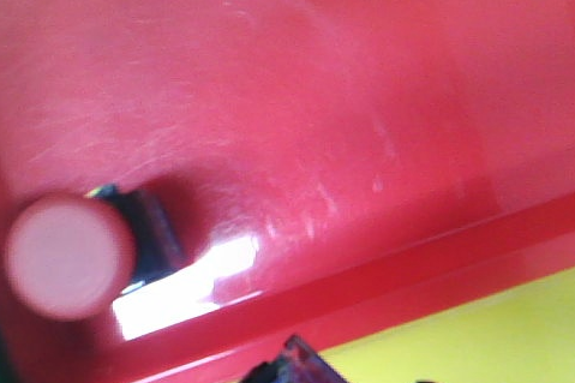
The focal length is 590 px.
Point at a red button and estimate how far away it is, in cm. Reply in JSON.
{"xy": [70, 256], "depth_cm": 17.8}
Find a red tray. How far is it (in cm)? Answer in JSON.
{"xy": [365, 166], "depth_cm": 25.2}
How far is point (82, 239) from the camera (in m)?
0.178
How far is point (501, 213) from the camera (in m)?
0.251
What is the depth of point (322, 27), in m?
0.247
